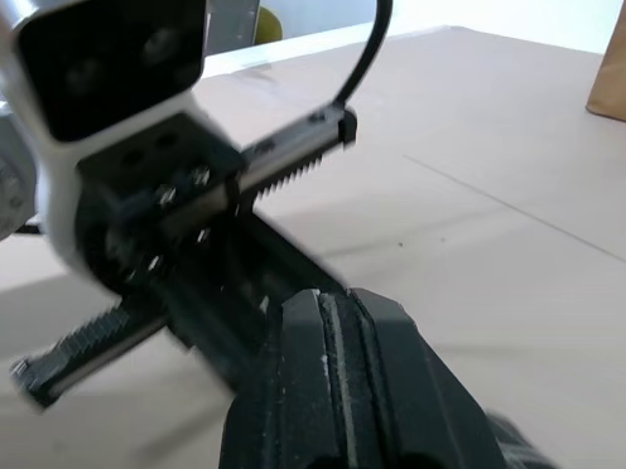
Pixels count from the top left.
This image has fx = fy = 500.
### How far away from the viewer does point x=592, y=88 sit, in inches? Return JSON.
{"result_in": 20.0}

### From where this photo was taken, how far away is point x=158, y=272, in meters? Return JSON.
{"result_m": 0.130}

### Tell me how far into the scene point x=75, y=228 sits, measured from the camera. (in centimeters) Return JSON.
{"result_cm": 14.1}

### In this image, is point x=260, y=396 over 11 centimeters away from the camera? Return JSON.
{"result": false}

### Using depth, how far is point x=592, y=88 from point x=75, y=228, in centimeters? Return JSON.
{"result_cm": 52.1}

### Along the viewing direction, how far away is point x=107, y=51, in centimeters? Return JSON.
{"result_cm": 11.0}

